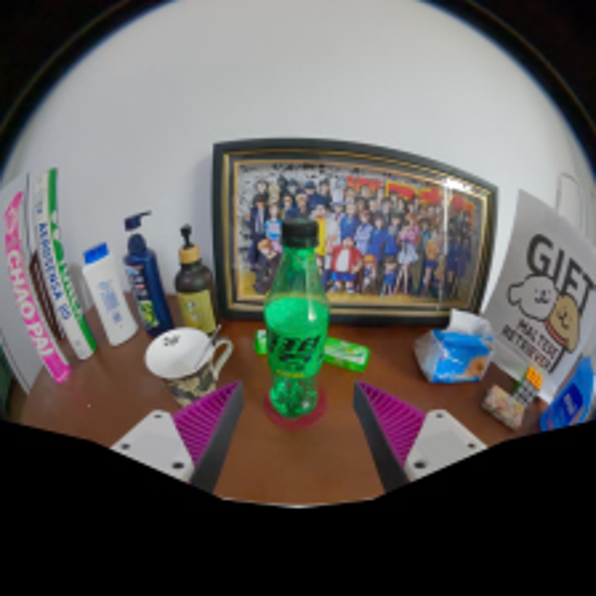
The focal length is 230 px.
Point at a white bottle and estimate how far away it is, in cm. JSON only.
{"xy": [110, 309], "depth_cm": 34.2}
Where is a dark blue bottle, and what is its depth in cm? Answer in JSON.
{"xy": [145, 278], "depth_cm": 34.2}
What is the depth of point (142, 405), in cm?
27.0
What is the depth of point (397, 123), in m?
0.356
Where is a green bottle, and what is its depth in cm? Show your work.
Location: (296, 307)
Opposite edges: (264, 317), (328, 317)
Apparent size = 328 - 264 = 64 px
Real size ≈ 5.7 cm
Depth = focal length · real size / apparent size = 230 · 5.7 / 64 = 20.5 cm
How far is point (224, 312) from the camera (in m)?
0.460
